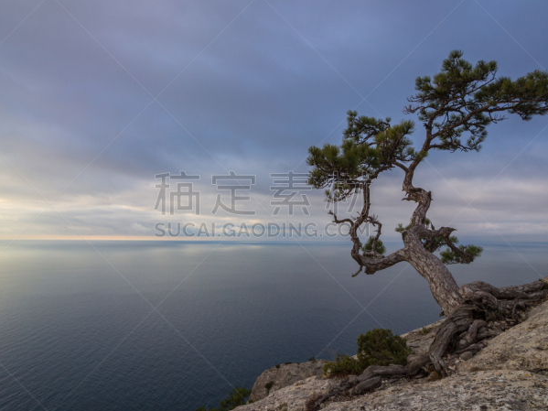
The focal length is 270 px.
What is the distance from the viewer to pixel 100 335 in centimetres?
6516

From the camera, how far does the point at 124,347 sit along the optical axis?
59.2 meters

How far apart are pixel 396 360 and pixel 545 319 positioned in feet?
14.2

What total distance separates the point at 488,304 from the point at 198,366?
56063mm

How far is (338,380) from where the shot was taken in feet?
29.7

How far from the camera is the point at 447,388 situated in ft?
20.3

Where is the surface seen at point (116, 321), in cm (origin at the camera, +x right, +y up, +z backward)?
(-4618, -3403, -7592)

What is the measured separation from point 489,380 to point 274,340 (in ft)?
210

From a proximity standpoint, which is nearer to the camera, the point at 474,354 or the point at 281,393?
the point at 474,354

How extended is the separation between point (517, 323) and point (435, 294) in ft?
7.76

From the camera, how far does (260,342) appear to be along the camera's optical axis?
2461 inches

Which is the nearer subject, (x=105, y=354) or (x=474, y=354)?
(x=474, y=354)

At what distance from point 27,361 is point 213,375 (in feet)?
128

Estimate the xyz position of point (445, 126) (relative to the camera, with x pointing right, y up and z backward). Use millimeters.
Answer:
(7968, 3668, -13093)

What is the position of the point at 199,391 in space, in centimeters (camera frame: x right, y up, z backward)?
(-1280, -3165, -4491)

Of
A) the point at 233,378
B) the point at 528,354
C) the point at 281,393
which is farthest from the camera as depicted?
the point at 233,378

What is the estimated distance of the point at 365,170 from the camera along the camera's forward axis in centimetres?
1163

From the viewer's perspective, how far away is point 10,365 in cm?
4996

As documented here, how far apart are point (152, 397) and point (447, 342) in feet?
165

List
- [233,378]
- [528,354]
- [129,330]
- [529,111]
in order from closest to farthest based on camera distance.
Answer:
[528,354] < [529,111] < [233,378] < [129,330]

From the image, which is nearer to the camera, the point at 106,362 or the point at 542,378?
the point at 542,378

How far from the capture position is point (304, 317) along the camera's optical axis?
80.1 metres

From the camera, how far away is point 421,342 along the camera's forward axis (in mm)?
13098
